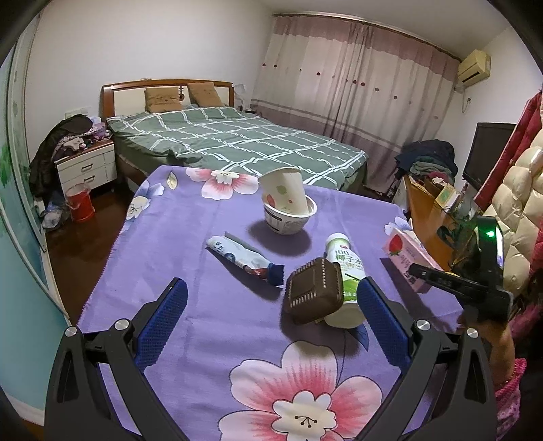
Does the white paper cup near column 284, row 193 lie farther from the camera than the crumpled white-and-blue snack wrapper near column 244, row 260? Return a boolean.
true
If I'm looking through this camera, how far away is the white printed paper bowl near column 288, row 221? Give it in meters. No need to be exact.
roughly 0.31 meters
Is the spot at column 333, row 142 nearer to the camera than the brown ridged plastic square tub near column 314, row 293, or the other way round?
the brown ridged plastic square tub near column 314, row 293
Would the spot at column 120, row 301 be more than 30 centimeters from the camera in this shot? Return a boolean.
false
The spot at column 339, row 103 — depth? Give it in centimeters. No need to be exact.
roughly 251 centimeters
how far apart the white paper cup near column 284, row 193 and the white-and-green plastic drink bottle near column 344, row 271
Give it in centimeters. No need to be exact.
roughly 15 centimeters
